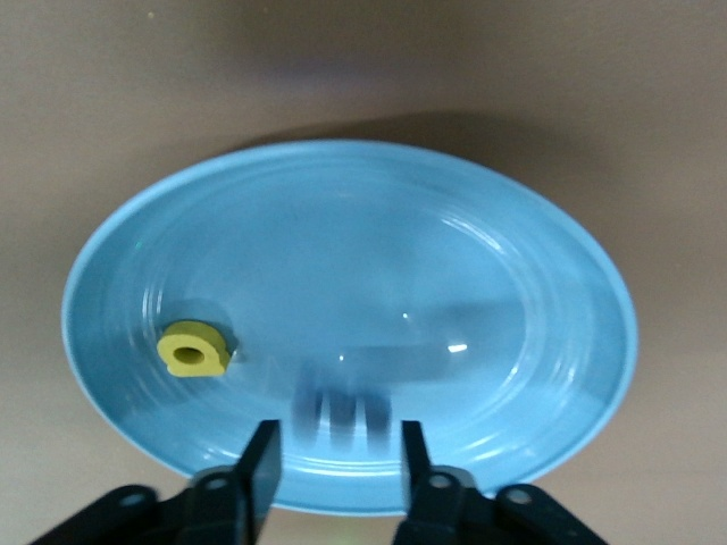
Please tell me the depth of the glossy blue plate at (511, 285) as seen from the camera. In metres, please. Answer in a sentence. From the lens, the glossy blue plate at (511, 285) is about 0.151 m away.
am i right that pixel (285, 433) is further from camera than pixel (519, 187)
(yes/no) yes
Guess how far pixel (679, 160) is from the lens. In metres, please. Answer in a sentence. The distance between the lens and pixel (679, 160) is 0.128 m.
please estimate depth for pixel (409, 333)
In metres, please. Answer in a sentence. Pixel (409, 333) appears at a camera distance of 0.168 m.
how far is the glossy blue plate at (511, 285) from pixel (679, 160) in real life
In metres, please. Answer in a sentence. As the crow flies, pixel (679, 160) to the glossy blue plate at (511, 285) is 0.061 m.
